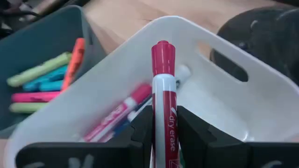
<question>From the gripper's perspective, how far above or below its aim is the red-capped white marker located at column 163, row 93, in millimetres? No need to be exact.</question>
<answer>18 millimeters up relative to the gripper axis.</answer>
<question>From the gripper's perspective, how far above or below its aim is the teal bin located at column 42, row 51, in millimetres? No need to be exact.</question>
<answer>20 millimeters up relative to the gripper axis.</answer>
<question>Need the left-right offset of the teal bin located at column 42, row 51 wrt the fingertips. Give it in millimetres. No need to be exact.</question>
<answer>190 millimeters to the left, more or less.</answer>
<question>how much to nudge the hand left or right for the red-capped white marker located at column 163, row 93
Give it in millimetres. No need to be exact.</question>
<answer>Roughly 3 millimeters to the left for the red-capped white marker located at column 163, row 93.</answer>
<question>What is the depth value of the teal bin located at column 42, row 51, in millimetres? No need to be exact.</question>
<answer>About 248 millimeters from the camera.</answer>
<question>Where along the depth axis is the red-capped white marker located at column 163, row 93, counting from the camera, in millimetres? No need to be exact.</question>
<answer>Roughly 93 millimeters.</answer>
